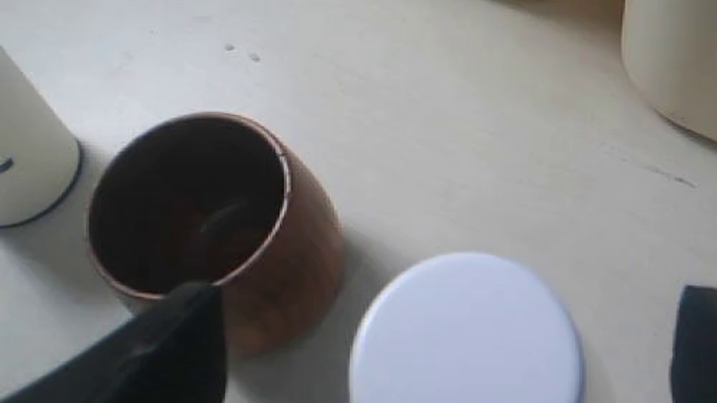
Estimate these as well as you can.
> Fingertips to the white cap, what's the distance? Answer in millimeters.
8 millimetres
> Still short of the wooden cup at (217, 225) after the jaws advance 70 millimetres straight ahead?
Yes
> The wooden cup at (217, 225): left or right of the hand?
Left
